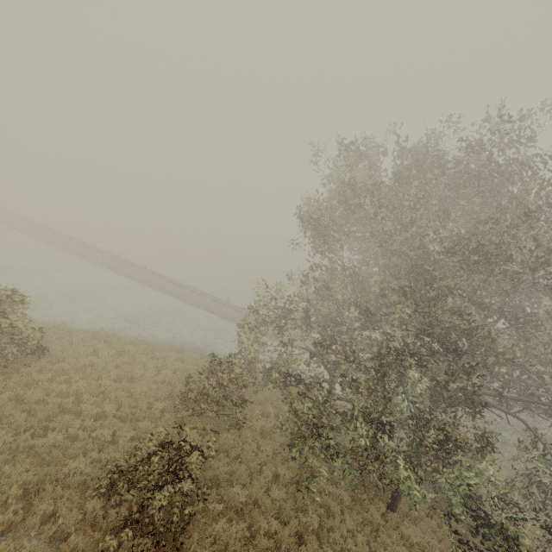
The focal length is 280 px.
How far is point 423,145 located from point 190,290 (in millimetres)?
28601

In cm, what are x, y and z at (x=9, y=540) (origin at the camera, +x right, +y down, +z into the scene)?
(-575, 572, 597)

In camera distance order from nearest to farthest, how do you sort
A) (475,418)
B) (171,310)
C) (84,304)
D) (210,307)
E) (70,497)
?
(70,497) < (475,418) < (84,304) < (171,310) < (210,307)

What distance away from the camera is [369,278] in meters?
13.5

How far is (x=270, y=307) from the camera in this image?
1348 centimetres

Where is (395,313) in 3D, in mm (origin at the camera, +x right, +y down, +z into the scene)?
(4162, 1307, 9617)

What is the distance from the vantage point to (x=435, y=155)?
9953 mm

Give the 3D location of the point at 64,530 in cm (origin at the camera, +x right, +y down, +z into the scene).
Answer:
(-494, 593, 645)

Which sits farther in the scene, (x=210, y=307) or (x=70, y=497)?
(x=210, y=307)

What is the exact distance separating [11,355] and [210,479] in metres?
8.60

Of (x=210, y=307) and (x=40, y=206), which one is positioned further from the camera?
(x=40, y=206)

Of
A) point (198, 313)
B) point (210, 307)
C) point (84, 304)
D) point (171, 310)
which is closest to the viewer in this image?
point (84, 304)

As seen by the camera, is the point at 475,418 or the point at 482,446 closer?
the point at 482,446

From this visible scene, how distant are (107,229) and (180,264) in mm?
20996

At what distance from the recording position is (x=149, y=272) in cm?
3316

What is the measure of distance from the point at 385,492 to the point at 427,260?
1002cm

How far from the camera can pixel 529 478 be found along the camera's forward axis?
28.6 ft

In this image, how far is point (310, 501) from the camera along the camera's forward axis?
10508mm

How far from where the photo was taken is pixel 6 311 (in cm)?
1007

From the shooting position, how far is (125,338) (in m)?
15.9

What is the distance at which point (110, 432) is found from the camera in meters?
9.20
